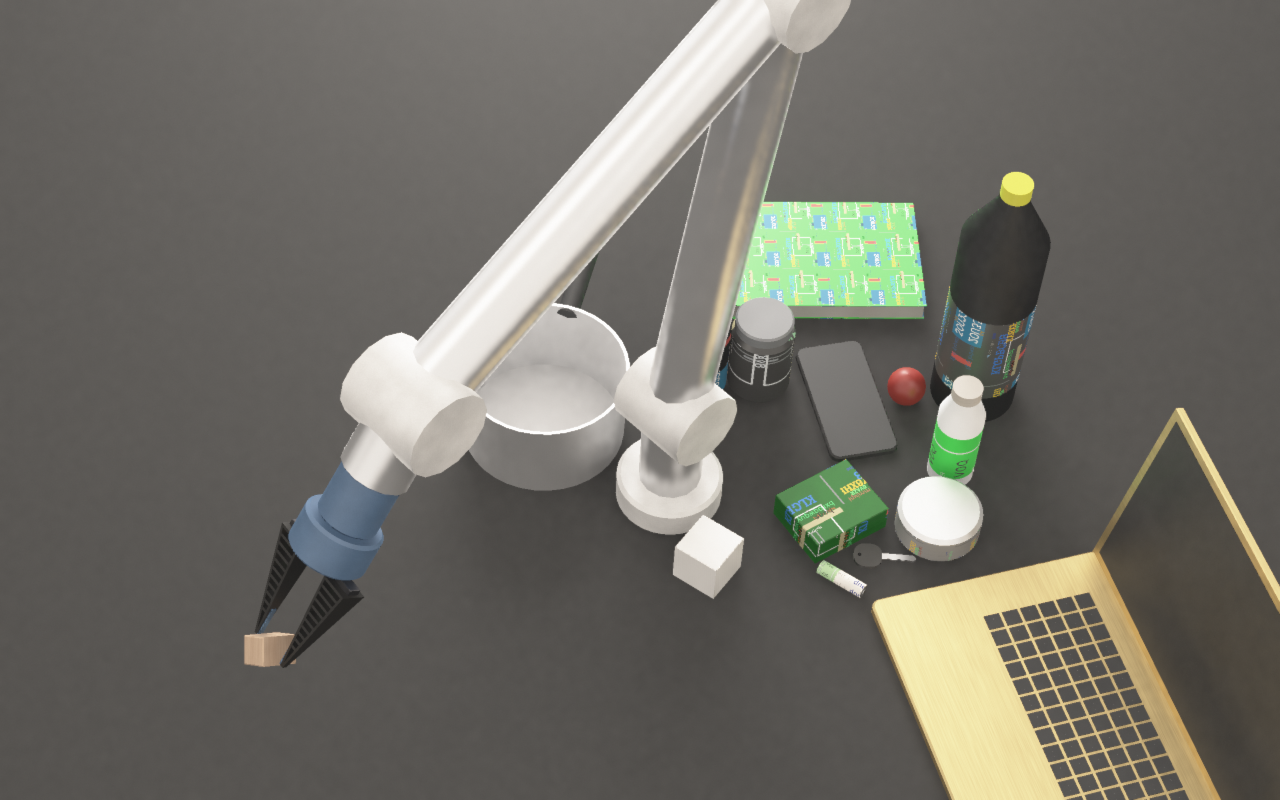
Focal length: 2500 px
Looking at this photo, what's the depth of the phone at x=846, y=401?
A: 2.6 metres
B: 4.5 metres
A
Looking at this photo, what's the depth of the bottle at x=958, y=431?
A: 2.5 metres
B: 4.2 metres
A
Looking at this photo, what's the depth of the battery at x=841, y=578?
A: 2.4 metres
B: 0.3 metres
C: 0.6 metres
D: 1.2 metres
A
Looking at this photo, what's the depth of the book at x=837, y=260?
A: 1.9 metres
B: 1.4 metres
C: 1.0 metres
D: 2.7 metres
D
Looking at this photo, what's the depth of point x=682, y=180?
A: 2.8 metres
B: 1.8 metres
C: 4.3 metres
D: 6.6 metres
A
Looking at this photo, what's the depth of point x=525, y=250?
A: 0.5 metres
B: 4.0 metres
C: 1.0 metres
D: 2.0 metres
D
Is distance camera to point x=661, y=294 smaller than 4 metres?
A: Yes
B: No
A
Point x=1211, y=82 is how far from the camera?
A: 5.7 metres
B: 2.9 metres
B
